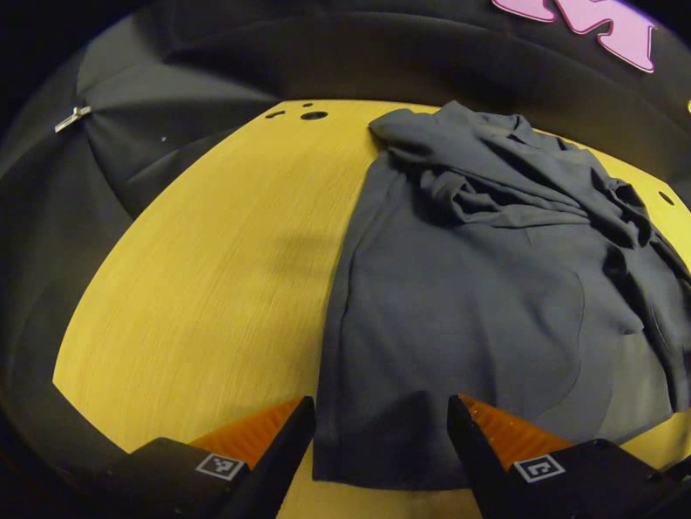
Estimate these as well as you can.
Q1. Can you tell if the dark grey garment at (471, 306) is more than 3 inches away from the camera?
A1. yes

Q2. Can you tell if the yellow wooden table at (219, 289) is more than 4.2 inches away from the camera?
A2. yes

Q3. Can you tell if point (403, 371) is more than 9 inches away from the camera?
A3. no

Q4. Can you tell if point (196, 259) is more than 8 inches away from the camera?
A4. yes

Q5. Can you tell if point (383, 126) is more than 5 inches away from the camera?
A5. yes

Q6. Can you tell if point (186, 115) is more than 50 inches away from the camera?
A6. no

